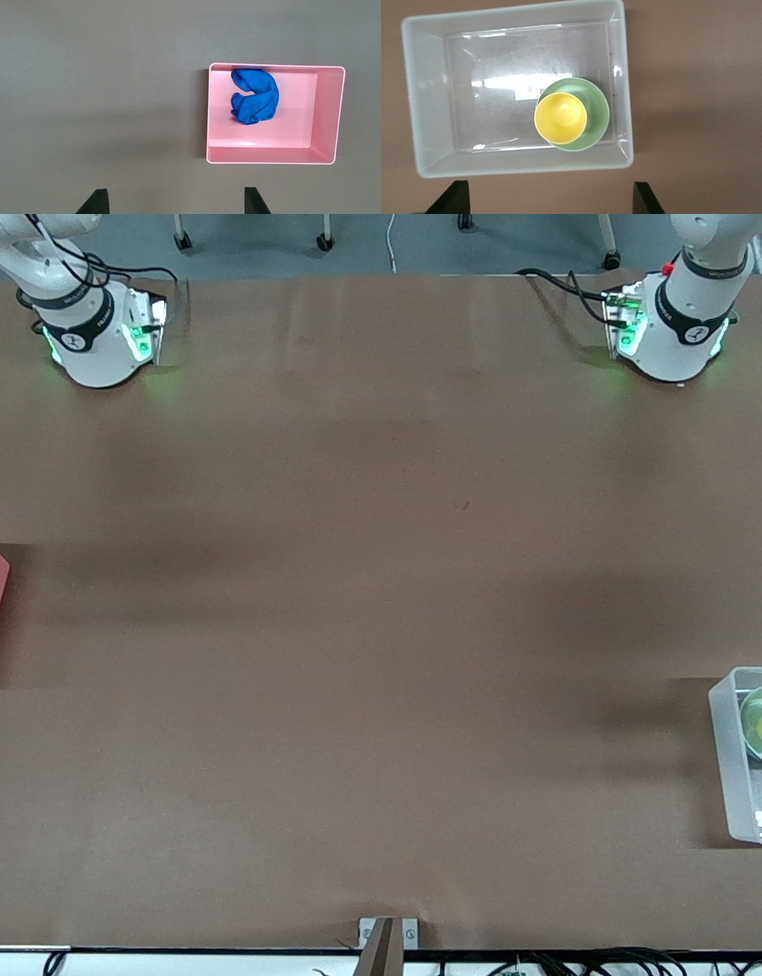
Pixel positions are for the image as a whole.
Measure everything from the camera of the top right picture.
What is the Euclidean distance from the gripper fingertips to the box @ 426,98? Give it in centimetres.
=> 36.5 centimetres
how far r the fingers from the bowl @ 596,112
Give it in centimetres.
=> 28.8 centimetres
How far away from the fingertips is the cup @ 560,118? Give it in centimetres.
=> 26.0 centimetres
